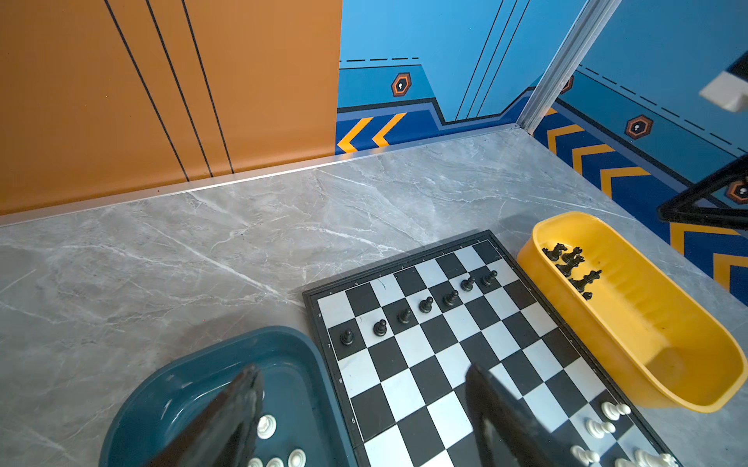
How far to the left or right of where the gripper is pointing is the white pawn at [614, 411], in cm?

To line the gripper up with the white pawn at [614, 411], it needs to move 27.4 cm right.

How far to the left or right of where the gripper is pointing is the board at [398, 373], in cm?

To line the gripper up with the board at [398, 373], it needs to move 3.9 cm right.

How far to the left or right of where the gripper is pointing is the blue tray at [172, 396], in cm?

To line the gripper up with the blue tray at [172, 396], it needs to move 17.5 cm left.

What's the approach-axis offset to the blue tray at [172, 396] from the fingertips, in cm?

In the pointing direction, the distance still to close between the jaws and the blue tray at [172, 396] is 9.2 cm.

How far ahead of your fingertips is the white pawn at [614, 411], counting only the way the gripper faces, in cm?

In the gripper's forward direction, the gap from the tips to the white pawn at [614, 411] measures 10.8 cm.

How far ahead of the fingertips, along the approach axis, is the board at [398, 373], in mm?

Measured along the approach axis, the fingertips are short of the board at [398, 373] by 128 mm.

